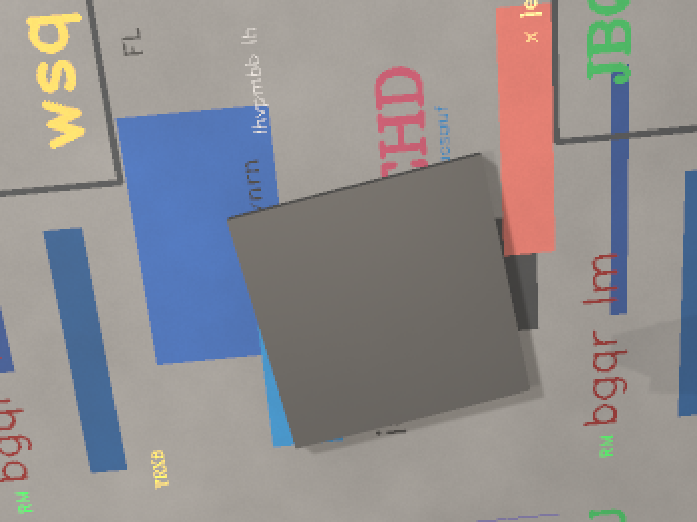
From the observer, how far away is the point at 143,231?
0.841ft

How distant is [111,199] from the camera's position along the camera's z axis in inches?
9.98

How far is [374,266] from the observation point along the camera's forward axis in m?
0.256

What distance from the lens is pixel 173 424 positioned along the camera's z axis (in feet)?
0.895

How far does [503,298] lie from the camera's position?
10.26 inches

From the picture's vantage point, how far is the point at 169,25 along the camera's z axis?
0.793 ft

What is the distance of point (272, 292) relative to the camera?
257 mm

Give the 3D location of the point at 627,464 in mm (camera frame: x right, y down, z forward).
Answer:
(96, 70, 283)

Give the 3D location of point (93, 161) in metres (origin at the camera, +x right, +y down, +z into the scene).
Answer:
(-0.077, -0.030, 0.250)

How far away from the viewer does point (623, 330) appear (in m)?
0.270

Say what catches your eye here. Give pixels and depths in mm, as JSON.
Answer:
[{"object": "tile", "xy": [382, 300], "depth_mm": 259}]
